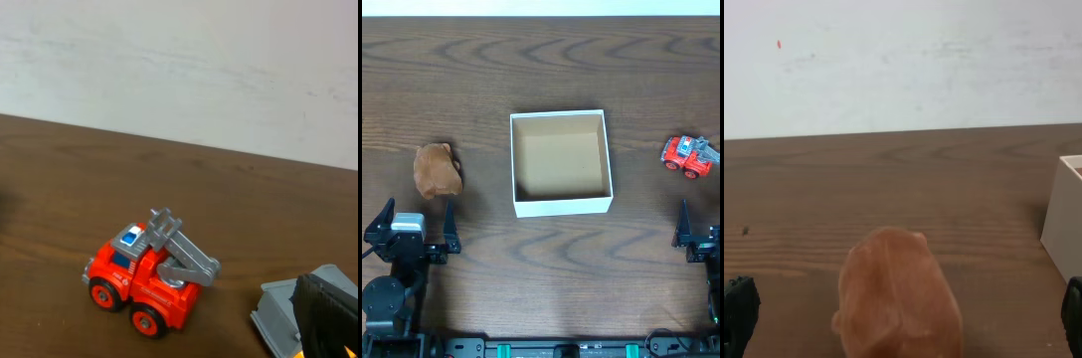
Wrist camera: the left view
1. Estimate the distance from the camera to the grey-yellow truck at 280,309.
9.3 inches, roughly.
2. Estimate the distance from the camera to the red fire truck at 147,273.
9.9 inches, roughly.
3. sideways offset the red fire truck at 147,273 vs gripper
0.2 inches right to line up with the red fire truck at 147,273.
